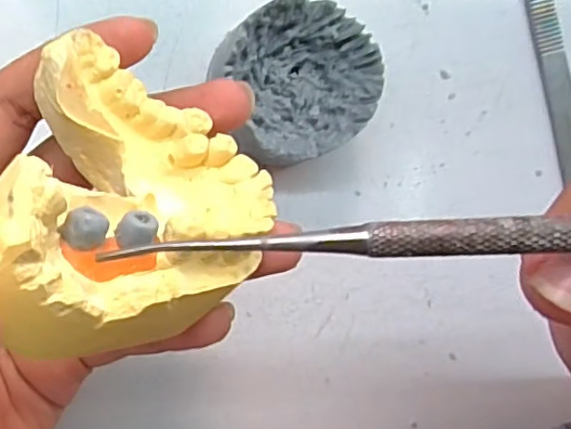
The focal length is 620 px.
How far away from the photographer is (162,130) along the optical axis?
0.457 ft

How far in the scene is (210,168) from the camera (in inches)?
5.59

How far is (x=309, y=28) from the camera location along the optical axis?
0.21 meters

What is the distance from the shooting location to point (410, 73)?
246 millimetres

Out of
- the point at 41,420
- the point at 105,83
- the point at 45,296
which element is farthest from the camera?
the point at 41,420

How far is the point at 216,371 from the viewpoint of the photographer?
0.22 m

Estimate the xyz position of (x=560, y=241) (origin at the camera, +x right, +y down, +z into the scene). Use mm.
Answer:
(35, 4, 94)

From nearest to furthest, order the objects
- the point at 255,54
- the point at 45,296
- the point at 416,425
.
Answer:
the point at 45,296, the point at 255,54, the point at 416,425

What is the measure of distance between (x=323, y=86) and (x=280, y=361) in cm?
9.8

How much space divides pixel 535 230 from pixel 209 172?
0.07 m

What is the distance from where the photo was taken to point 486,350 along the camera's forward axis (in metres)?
0.26

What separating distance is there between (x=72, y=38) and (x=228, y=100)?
0.04 meters

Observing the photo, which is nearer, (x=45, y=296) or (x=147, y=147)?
(x=45, y=296)

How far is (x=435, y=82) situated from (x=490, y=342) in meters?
0.10

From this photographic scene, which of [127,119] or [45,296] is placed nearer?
[45,296]

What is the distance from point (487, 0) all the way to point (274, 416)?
0.17 m

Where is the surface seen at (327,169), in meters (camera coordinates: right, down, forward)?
(0.013, -0.016, 0.236)

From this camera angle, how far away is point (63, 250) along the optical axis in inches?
4.05

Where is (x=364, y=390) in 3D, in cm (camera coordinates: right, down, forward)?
(2.7, 6.5, 24.3)

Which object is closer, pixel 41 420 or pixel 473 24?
pixel 41 420

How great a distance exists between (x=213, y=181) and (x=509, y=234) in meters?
0.07

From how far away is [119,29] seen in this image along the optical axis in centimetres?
14.0

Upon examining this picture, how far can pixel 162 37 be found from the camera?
21.3 centimetres
